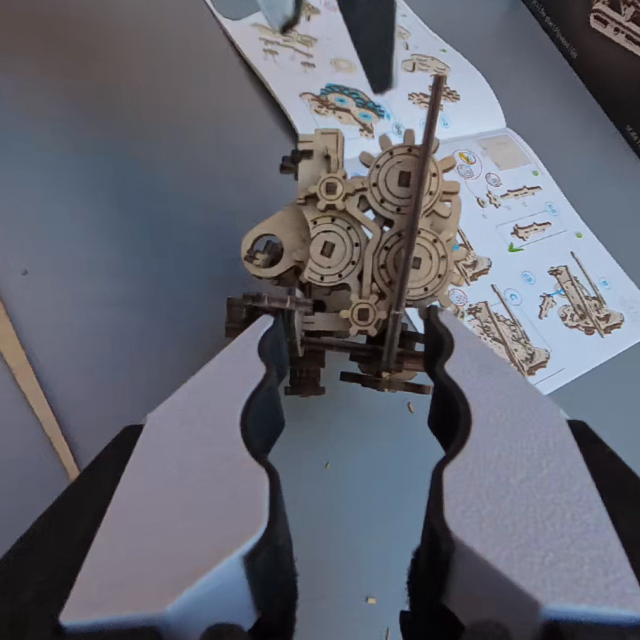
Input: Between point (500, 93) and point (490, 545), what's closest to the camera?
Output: Point (490, 545)
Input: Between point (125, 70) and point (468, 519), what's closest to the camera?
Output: Point (468, 519)
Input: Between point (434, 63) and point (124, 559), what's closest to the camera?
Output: Point (124, 559)
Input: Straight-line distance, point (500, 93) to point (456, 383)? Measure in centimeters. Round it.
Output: 30 cm
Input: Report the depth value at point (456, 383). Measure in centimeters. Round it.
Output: 10 cm
